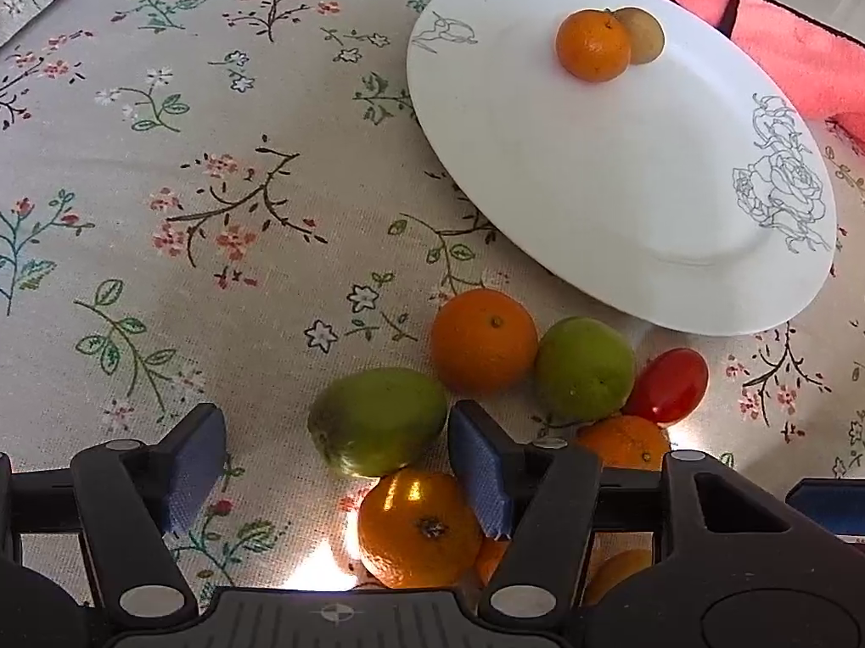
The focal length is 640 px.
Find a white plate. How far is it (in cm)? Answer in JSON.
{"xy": [671, 189], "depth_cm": 22.9}
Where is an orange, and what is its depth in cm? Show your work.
Location: (482, 338)
Edges: (431, 356), (534, 325)
Span in pixels = sqrt((534 - 431)^2 + (356 - 325)^2) = 108 px
Real span ≈ 3.0 cm
Distance from the camera = focal length * real span / span in pixels = 640 * 3.0 / 108 = 17.8 cm
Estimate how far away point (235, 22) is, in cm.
25.4
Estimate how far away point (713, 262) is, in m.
0.209
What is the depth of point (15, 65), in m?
0.233
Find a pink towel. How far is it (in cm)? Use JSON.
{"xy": [831, 75], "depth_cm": 25.5}
